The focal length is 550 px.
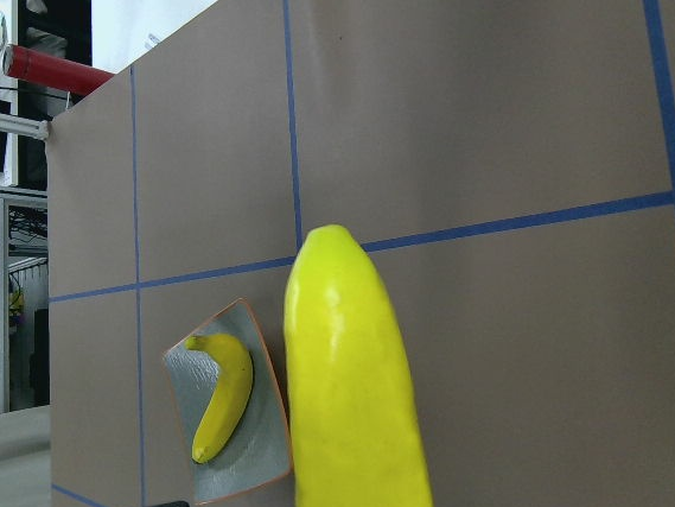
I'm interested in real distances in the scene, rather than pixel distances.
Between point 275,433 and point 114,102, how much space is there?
72.5 centimetres

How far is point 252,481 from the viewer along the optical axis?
0.64 m

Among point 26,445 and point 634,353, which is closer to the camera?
point 634,353

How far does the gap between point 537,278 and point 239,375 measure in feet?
1.18

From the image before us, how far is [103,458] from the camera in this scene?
100.1cm

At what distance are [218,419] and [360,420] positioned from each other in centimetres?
56.7

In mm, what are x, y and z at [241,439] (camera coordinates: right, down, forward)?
(-118, 229, 665)

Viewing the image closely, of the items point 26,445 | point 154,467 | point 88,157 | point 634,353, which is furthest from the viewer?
point 26,445

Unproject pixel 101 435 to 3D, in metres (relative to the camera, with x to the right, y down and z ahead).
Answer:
(-0.444, 0.342, 1.012)

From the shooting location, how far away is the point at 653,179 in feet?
1.38

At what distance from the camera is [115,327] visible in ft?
3.24

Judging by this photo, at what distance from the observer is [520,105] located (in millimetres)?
494

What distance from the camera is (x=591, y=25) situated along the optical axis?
1.500ft

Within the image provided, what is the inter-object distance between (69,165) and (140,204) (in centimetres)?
32.6

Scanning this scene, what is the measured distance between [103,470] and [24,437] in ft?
2.22

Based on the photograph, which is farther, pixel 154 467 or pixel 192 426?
pixel 154 467

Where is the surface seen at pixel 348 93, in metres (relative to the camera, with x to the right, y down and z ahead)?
(0.012, -0.184, 0.632)

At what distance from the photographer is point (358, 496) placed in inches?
5.21

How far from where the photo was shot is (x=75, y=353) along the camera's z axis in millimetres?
1100

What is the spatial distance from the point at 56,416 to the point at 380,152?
97.2 centimetres

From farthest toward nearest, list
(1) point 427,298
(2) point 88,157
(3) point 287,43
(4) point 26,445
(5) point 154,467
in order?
(4) point 26,445
(2) point 88,157
(5) point 154,467
(3) point 287,43
(1) point 427,298

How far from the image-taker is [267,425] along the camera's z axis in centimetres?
63.5

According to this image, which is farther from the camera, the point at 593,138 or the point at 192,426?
the point at 192,426
